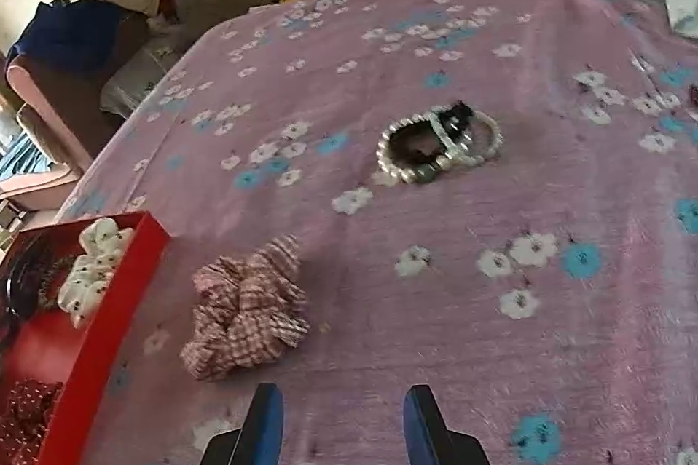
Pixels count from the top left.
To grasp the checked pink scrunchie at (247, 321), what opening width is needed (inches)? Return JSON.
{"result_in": 2.7}
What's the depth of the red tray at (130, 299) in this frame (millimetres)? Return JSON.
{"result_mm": 318}
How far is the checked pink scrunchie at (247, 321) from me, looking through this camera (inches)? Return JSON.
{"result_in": 9.3}
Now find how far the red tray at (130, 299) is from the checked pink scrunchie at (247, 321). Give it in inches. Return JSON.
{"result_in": 5.4}
